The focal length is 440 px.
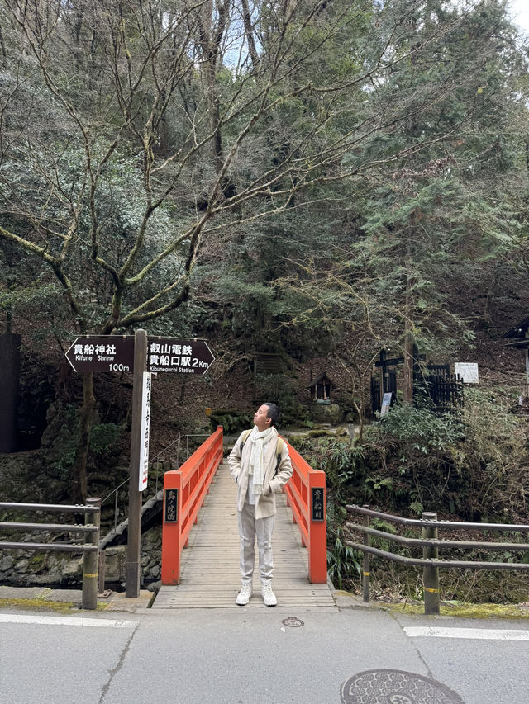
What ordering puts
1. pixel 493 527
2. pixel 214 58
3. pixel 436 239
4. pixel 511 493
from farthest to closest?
pixel 436 239 → pixel 511 493 → pixel 214 58 → pixel 493 527

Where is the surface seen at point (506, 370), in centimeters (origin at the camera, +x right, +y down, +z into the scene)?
(1042, 82, 1903)

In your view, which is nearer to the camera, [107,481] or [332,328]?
[107,481]

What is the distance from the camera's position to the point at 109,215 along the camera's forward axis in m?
9.45

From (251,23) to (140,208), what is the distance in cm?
462

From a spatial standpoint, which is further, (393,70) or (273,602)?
(393,70)

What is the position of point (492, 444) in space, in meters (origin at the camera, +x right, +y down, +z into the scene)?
(5.25, 2.13, 10.18)

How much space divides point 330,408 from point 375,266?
17.7 ft

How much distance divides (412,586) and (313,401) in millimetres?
8615

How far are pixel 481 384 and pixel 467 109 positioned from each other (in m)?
8.27

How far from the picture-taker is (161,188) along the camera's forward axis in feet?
41.7

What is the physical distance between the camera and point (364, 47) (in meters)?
12.9

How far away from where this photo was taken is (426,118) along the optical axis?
42.3 feet

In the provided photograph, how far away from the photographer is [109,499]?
1113 centimetres

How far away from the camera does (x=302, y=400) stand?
17.5m

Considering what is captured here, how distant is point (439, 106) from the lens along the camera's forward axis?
1273 centimetres

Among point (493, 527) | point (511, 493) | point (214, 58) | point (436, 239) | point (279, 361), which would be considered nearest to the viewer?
point (493, 527)

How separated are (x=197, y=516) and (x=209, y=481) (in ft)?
5.23

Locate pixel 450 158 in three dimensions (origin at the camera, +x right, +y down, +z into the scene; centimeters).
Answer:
(402, -419, 956)

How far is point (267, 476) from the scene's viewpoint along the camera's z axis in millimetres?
4367

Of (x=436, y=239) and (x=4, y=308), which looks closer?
(x=4, y=308)

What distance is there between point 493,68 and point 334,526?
13278 millimetres

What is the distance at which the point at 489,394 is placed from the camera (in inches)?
460
